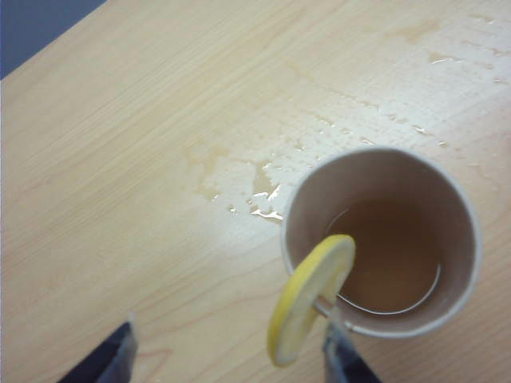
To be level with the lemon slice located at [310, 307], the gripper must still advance 3cm.
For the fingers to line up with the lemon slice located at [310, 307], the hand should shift 3cm to the right.
